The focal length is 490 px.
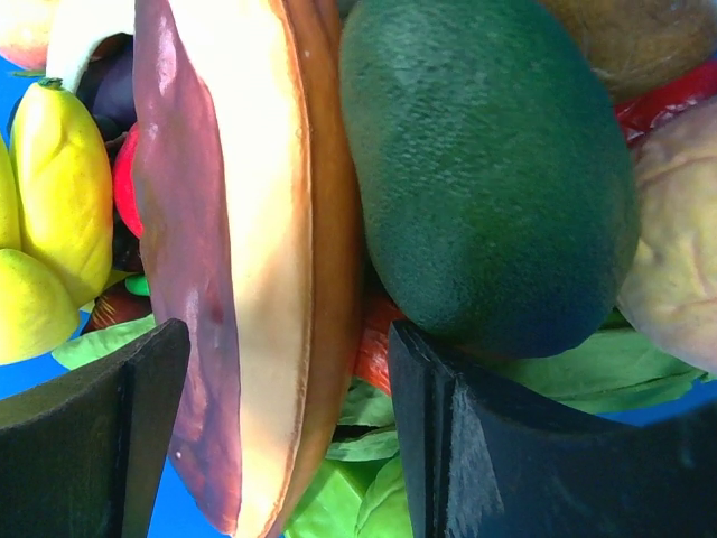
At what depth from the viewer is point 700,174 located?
0.10 meters

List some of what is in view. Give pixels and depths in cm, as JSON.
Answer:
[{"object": "brown-and-cream slice", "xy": [252, 223], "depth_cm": 11.9}]

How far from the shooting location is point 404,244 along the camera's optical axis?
0.11 m

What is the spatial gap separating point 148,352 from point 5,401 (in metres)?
0.03

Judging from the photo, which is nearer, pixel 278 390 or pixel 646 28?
pixel 646 28

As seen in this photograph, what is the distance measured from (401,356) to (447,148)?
5.6 centimetres

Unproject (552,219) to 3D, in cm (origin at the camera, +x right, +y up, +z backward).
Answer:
(3.7, 1.0, -9.7)

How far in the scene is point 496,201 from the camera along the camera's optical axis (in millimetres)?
98

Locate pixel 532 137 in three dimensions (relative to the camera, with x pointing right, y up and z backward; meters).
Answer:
(0.032, 0.024, -0.094)

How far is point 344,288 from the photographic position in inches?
5.17

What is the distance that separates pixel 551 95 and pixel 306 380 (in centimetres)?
9.1

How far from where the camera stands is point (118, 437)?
8.9 centimetres

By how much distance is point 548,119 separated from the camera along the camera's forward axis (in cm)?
9.3

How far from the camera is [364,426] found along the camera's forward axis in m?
0.18

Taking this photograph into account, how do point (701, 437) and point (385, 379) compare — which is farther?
point (385, 379)

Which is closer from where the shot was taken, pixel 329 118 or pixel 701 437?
pixel 701 437

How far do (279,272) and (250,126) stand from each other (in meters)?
0.04

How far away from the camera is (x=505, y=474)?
0.215 feet
